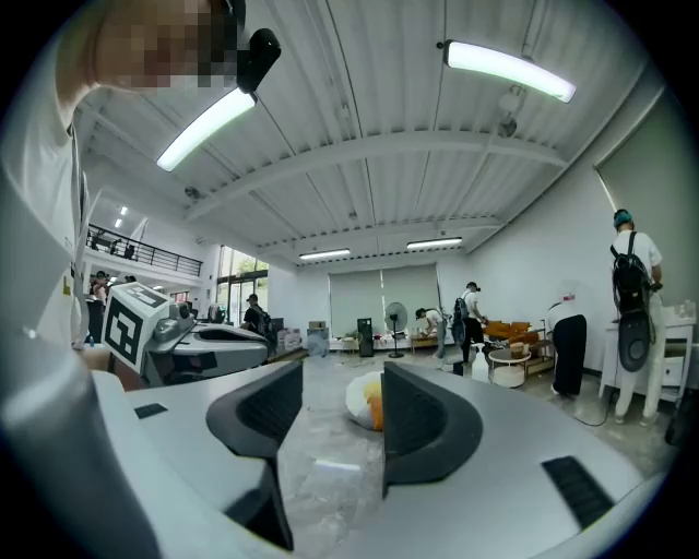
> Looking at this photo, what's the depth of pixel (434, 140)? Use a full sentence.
In camera coordinates, pixel (434, 140) has a depth of 118.0 centimetres.
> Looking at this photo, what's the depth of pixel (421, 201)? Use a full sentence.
In camera coordinates, pixel (421, 201) has a depth of 239.8 centimetres.
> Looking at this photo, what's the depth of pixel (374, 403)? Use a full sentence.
In camera coordinates, pixel (374, 403) has a depth of 148.2 centimetres.
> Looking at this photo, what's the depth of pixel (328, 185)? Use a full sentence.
In camera coordinates, pixel (328, 185) has a depth of 204.0 centimetres.
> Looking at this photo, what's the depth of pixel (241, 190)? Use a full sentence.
In camera coordinates, pixel (241, 190) has a depth of 165.0 centimetres.
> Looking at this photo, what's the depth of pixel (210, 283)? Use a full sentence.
In camera coordinates, pixel (210, 283) has a depth of 629.7 centimetres.
